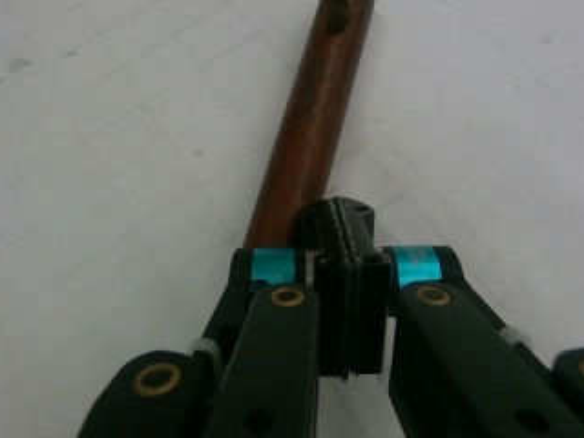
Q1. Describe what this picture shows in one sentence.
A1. A black robotic gripper with teal accents is positioned over a brown wooden handle with a hole near its end, on a pale, scuffed surface.

Q2. What's the camera depth reading for the handle located at <309, 128>? Answer in a sentence.
A2. The distance from the camera to the handle located at <309, 128> comes out to 0.092 meters.

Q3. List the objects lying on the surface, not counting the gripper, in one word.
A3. Handle

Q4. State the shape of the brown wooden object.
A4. Long and rod-like

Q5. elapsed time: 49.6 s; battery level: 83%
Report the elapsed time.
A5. 49.6 s

